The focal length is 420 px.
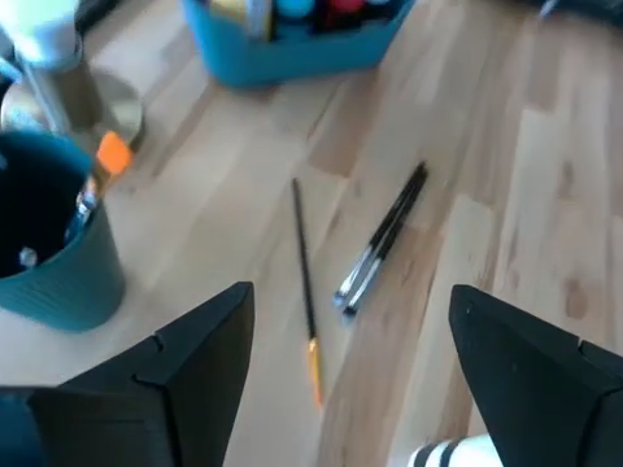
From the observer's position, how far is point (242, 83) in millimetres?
372

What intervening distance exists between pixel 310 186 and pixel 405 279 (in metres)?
0.104

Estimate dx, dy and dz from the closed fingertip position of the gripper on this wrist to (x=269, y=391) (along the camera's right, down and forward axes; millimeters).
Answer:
(-37, 77, 148)

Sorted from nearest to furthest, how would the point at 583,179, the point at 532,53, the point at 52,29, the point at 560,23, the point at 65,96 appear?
the point at 52,29, the point at 65,96, the point at 583,179, the point at 532,53, the point at 560,23

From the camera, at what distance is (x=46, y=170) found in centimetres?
21.5

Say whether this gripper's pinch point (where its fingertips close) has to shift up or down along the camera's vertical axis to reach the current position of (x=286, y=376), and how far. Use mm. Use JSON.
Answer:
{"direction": "down", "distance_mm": 70}

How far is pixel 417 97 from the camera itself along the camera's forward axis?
1.338 feet

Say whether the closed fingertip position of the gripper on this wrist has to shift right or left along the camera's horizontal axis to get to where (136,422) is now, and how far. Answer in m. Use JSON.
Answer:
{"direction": "left", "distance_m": 0.032}

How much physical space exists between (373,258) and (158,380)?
10.14 inches

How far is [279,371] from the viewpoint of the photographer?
264 millimetres

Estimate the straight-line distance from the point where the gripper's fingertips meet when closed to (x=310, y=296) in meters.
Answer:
0.183

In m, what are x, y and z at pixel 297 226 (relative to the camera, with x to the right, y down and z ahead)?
(-0.010, -0.005, 0.317)

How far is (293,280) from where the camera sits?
0.969 feet

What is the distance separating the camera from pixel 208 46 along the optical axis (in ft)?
1.123

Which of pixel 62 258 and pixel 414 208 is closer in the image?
pixel 62 258

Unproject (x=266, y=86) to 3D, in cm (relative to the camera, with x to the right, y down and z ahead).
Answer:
(-4.1, -13.5, 38.7)

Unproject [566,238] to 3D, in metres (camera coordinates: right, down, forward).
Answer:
(0.214, 0.004, 0.347)

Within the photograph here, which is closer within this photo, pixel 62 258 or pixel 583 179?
pixel 62 258

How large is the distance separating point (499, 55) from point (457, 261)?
0.276 metres

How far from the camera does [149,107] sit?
35.6 cm

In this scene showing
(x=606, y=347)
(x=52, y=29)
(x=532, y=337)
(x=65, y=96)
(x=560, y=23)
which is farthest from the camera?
(x=560, y=23)

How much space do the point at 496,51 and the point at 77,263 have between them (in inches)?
18.46

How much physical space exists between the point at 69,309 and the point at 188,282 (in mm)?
80

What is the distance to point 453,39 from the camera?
463 mm

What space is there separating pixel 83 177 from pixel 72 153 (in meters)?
0.013

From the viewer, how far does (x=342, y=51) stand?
14.82 inches

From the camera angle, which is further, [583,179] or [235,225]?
[583,179]
